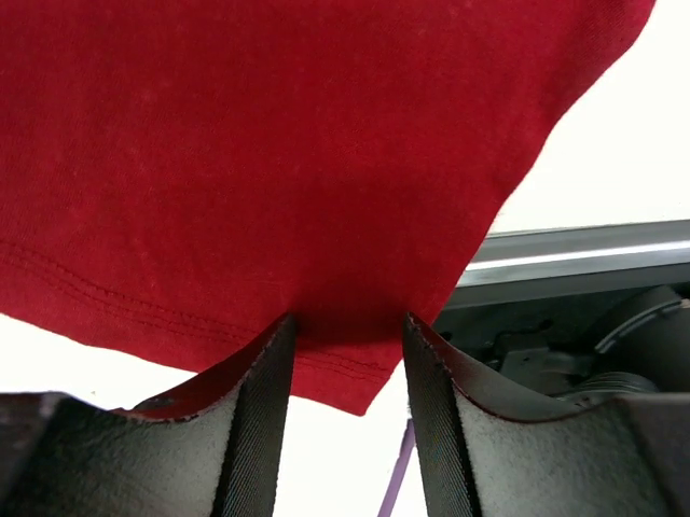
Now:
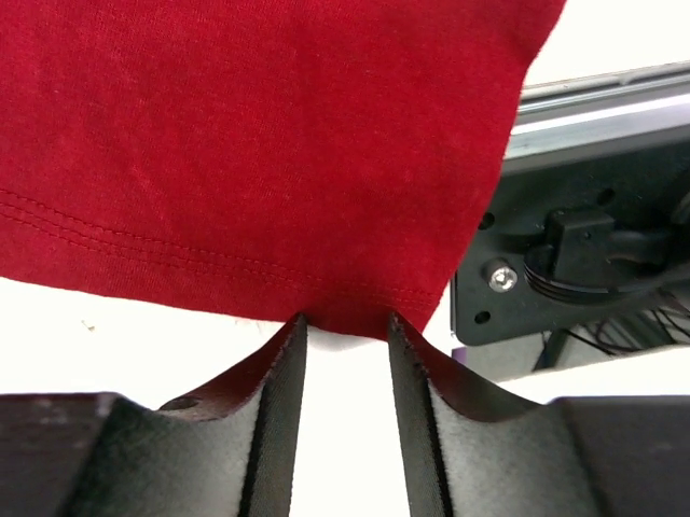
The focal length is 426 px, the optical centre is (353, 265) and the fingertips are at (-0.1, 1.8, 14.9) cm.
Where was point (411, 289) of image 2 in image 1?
[367, 363]
